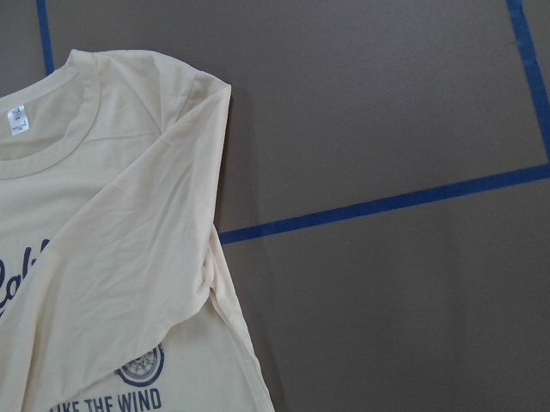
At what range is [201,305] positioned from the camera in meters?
0.30

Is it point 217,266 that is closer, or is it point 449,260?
point 449,260

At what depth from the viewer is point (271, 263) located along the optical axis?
0.32 meters

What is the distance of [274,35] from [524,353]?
30.4 centimetres

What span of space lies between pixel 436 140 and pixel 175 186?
208mm

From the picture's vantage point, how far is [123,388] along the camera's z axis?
13.26 inches

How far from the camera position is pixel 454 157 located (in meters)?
0.29

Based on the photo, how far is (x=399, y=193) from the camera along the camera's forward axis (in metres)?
0.30

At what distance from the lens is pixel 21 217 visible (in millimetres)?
378

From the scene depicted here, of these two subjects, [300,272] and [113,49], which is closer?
[300,272]

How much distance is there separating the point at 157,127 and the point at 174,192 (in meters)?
0.06

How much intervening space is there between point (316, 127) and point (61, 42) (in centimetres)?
26.4

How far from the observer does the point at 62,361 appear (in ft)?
1.15

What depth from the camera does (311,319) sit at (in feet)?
1.01

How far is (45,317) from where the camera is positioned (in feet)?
1.18

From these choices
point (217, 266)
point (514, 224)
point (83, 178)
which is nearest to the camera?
point (514, 224)

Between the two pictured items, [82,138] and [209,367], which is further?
[82,138]

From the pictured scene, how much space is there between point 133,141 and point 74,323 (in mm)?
170

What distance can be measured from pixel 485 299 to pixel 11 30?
0.49 m

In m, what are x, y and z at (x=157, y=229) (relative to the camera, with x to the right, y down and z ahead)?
(-0.099, 0.021, 0.333)

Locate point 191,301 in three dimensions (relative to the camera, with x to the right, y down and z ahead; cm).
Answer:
(-6.4, 7.3, 29.8)

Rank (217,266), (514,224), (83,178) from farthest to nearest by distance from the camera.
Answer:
(83,178) > (217,266) > (514,224)

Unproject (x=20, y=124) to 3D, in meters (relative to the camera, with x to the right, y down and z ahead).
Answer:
(-0.249, -0.078, 0.385)
